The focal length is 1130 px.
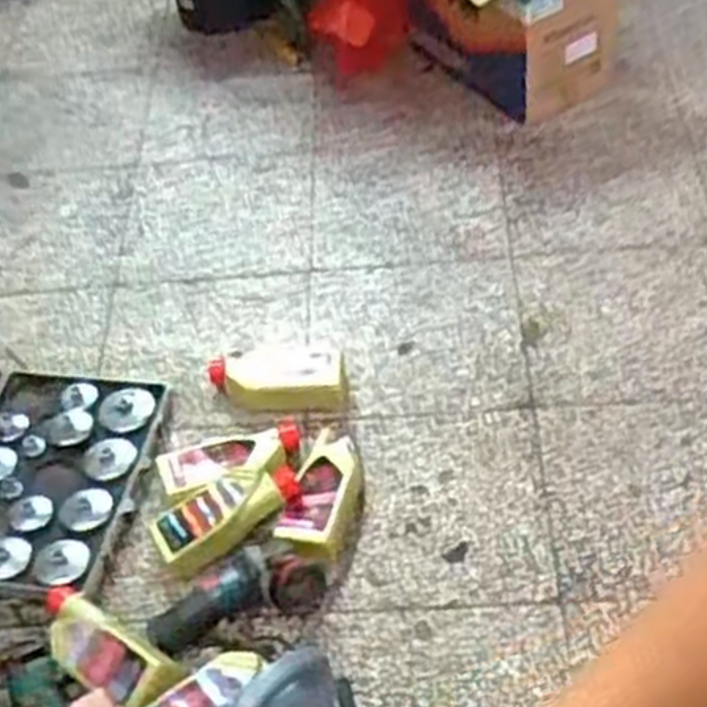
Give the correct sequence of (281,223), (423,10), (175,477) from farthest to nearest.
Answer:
(423,10) > (281,223) > (175,477)

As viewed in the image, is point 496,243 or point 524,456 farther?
point 496,243

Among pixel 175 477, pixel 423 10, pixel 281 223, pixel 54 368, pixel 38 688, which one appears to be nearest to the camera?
pixel 38 688

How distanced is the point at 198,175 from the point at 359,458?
920mm

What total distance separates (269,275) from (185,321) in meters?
0.19

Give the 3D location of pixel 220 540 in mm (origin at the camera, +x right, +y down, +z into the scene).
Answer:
(-208, 291, 1727)

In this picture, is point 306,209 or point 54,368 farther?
point 306,209

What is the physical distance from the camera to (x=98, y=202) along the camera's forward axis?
246.4 cm

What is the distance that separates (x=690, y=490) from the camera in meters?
1.80

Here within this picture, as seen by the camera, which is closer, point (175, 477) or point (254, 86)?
point (175, 477)

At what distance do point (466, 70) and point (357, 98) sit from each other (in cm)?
25.5

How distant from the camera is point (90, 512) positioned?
1.83 m

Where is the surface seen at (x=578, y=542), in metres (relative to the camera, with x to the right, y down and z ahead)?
(0.349, 0.294, 1.741)

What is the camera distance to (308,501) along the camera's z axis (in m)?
1.74

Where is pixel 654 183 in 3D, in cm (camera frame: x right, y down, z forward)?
(60.1, -33.3, 234.2)

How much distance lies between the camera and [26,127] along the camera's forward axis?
105.24 inches

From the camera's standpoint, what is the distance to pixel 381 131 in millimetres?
2601

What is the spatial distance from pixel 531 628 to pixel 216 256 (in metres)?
1.03

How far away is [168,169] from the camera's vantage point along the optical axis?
2.53 meters

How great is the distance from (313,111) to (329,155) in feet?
0.62

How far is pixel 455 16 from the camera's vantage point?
101.24 inches

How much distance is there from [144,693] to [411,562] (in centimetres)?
45.6

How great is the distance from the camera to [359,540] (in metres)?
1.74
